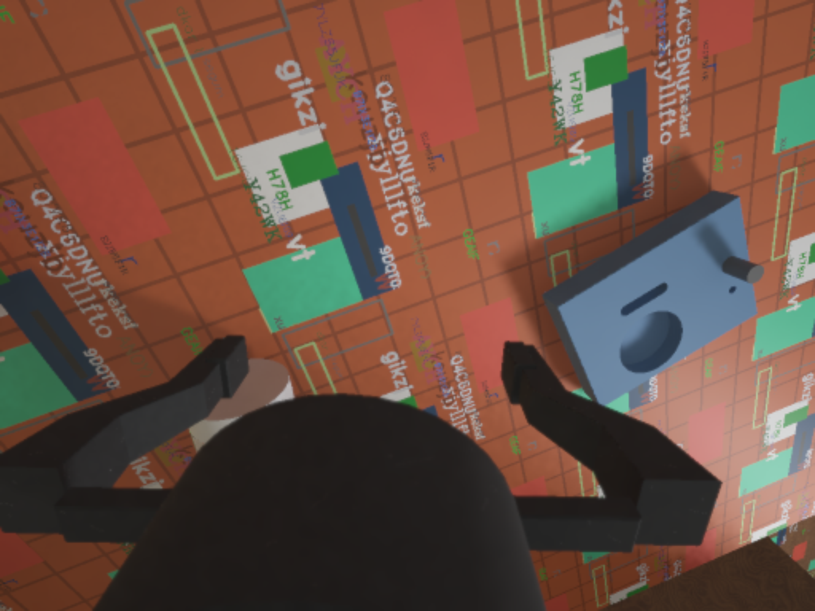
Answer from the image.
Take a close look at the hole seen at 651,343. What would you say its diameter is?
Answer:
5cm
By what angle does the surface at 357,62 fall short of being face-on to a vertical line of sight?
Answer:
0 degrees
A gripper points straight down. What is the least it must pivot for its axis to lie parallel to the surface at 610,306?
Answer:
90 degrees
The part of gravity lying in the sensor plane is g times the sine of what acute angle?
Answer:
28 degrees
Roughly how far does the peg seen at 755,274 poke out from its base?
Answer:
2cm
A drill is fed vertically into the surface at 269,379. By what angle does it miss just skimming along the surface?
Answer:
0 degrees
